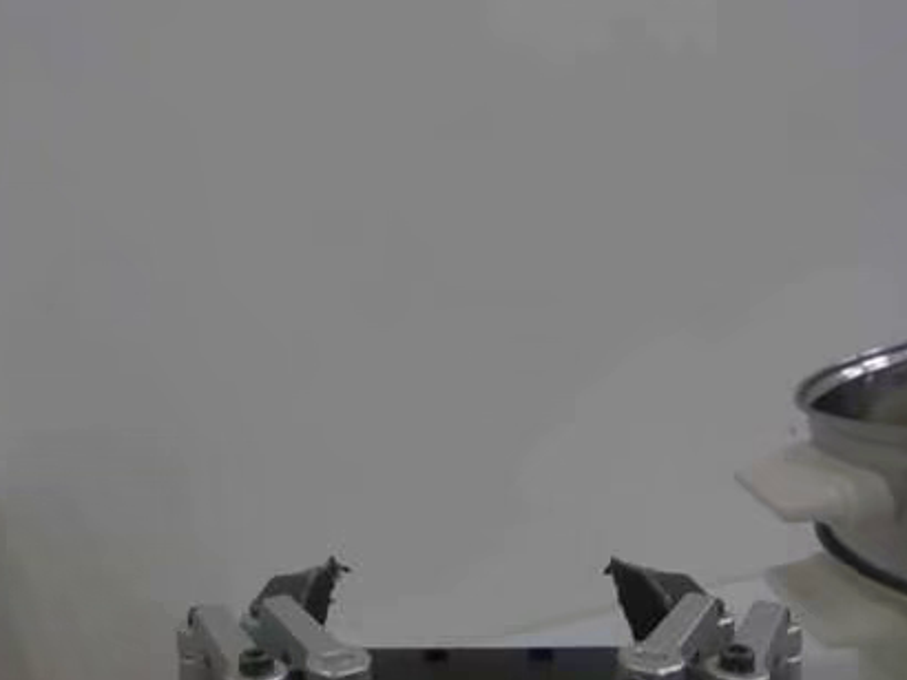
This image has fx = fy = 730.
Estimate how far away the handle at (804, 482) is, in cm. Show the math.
True size ≈ 7.1 cm
Edges: (737, 478), (887, 489)
Size in pixels = √((887 - 737)² + (489 - 478)²) = 150 px
Distance = focal length · true size / size in pixels = 730 · 7.1 / 150 = 34.6 cm
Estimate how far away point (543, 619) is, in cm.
69.6
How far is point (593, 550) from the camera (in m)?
0.68
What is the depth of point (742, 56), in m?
0.60
